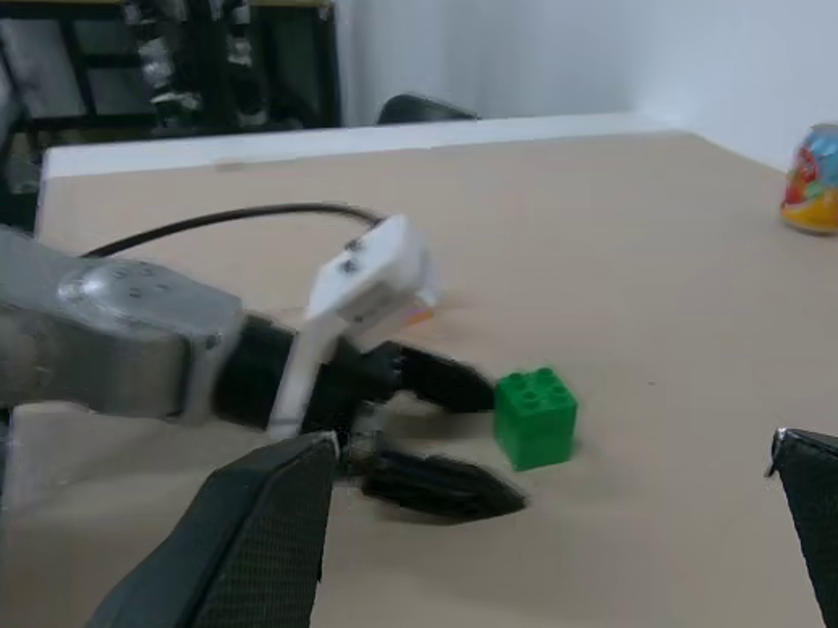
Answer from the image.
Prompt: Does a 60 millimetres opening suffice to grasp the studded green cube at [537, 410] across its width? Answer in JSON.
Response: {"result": true}

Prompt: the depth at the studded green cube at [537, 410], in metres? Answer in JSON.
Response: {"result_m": 0.293}

